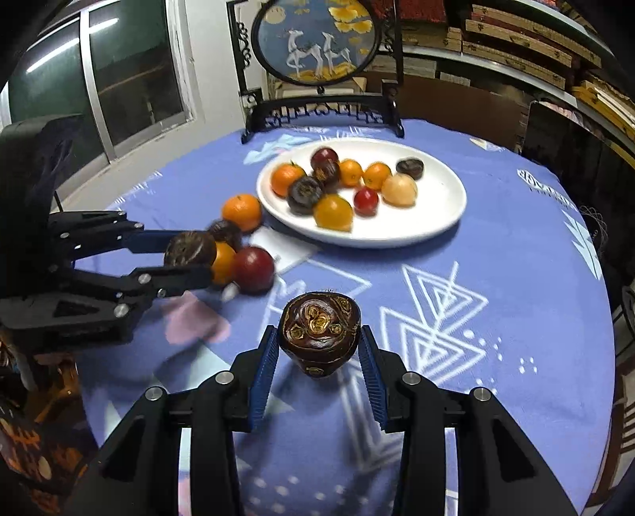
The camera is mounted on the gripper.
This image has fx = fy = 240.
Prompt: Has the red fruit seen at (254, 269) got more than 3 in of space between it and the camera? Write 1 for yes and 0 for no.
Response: 1

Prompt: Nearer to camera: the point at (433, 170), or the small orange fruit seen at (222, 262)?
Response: the small orange fruit seen at (222, 262)

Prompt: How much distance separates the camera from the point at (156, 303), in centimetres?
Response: 20.3 cm

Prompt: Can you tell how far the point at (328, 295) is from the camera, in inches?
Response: 4.7 in

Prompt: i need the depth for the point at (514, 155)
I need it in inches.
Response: 17.2 in

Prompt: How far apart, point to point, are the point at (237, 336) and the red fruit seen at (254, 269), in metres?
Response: 0.055 m

